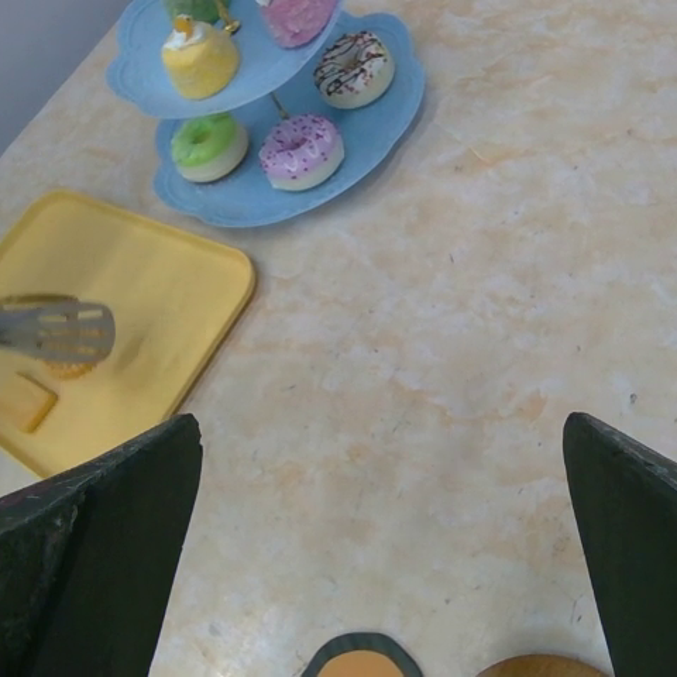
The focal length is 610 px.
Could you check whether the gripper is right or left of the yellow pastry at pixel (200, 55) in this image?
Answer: right
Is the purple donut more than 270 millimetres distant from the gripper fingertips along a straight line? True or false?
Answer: true
